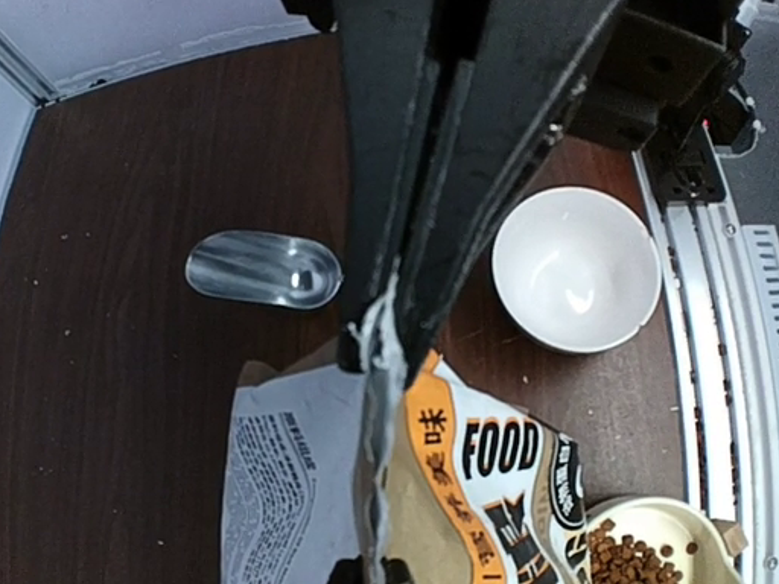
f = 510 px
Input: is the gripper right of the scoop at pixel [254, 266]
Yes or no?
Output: yes
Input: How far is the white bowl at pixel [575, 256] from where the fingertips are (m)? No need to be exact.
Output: 0.33
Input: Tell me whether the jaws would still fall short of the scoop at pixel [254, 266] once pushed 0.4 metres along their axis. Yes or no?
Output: no
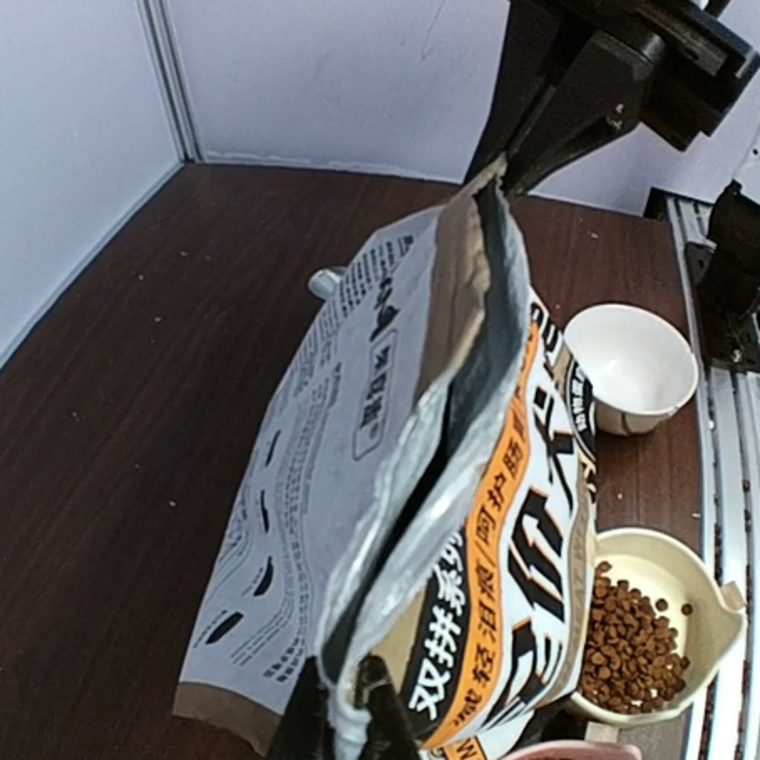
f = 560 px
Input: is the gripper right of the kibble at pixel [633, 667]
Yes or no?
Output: no
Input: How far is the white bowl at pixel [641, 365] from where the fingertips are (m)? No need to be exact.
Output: 0.44
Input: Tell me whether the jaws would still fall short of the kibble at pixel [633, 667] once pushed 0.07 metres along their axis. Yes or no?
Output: yes
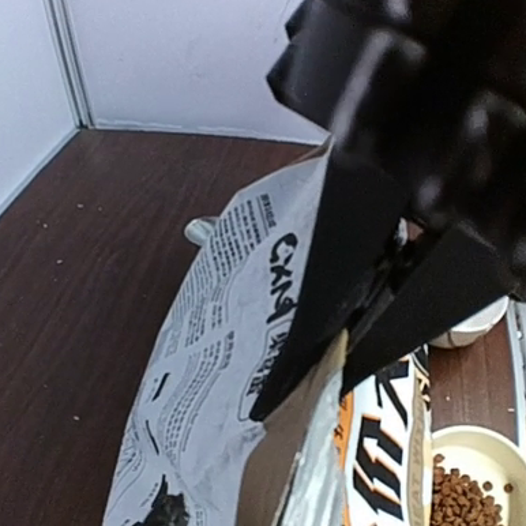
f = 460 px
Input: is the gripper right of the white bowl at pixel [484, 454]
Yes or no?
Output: no
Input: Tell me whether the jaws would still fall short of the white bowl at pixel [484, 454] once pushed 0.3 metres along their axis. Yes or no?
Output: no
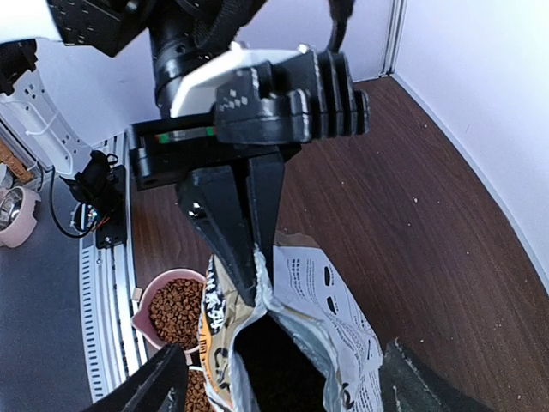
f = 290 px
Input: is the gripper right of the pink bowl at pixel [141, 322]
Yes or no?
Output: yes
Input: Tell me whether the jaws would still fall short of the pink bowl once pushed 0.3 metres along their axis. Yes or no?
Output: no
